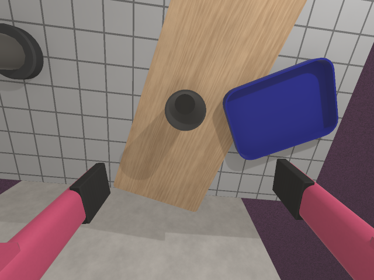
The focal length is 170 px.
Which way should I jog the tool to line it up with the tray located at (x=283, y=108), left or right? right
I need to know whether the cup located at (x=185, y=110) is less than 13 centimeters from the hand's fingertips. No
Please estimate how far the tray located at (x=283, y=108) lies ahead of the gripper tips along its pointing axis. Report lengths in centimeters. 27.7
